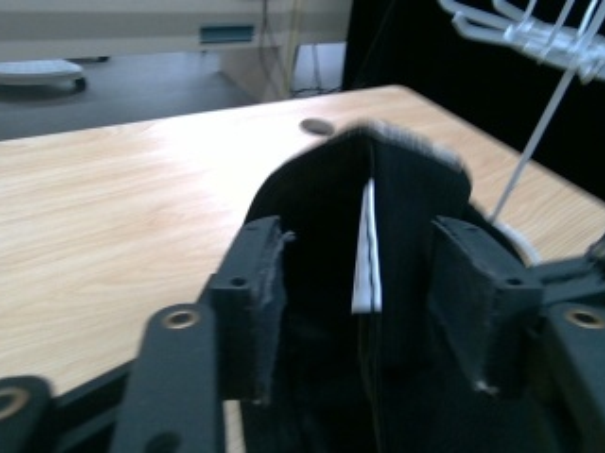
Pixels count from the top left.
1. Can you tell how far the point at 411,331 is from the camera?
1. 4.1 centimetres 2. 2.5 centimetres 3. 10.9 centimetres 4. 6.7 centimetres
3
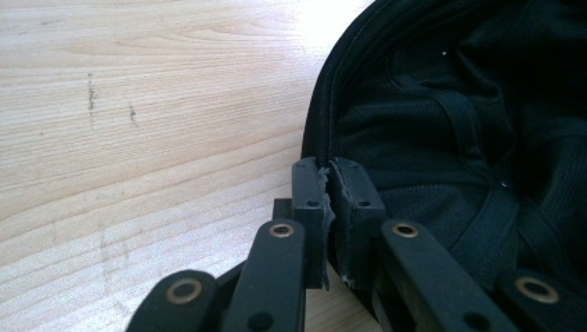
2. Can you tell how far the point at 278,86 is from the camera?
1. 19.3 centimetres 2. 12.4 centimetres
1
